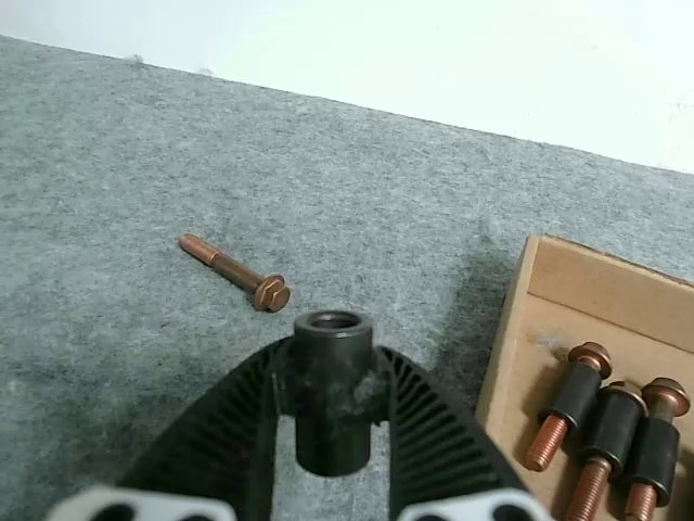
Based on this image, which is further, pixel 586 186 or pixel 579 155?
pixel 579 155

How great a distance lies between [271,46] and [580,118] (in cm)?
27.0

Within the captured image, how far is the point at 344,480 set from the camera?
18.9cm

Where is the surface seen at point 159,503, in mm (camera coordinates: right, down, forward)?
(-28, 34, 68)

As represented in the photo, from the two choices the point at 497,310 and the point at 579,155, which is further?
the point at 579,155

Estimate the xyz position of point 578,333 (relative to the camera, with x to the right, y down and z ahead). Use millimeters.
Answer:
(118, 39, 264)

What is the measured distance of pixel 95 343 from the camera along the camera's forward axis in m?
0.219

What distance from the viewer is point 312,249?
28.7cm

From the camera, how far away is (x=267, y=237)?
288 millimetres

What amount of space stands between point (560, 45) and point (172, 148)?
30.4 centimetres

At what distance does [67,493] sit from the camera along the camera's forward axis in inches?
6.77

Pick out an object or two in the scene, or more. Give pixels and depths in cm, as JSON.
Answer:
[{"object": "sleeve", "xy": [334, 407], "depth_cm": 10.5}]

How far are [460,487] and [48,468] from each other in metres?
0.166

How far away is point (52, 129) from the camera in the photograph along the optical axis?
0.338 meters

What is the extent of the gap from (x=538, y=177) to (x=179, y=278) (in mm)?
283

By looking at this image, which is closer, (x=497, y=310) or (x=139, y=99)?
(x=497, y=310)

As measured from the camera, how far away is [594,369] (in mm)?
226

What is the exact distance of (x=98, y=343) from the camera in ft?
0.719
